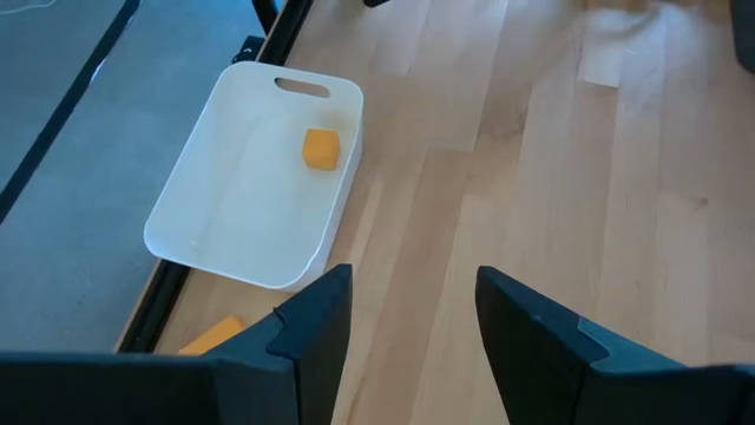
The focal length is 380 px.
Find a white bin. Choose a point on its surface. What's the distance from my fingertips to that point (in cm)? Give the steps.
Where the fingertips would meet: at (416, 283), depth: about 11.0 cm
White bin: at (208, 218), depth: about 39.0 cm
Ahead = object depth - fingertip depth = 39.0 - 11.0 = 28.0 cm
Right of the fingertips: about -18.7 cm
Down from the fingertips: about -1.7 cm
Straight-line distance = sqrt(ahead^2 + right^2 + down^2) = sqrt(28.0^2 + (-18.7)^2 + (-1.7)^2) = 33.7 cm
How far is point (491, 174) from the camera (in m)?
0.40
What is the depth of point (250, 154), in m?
0.42
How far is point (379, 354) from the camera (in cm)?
34.6
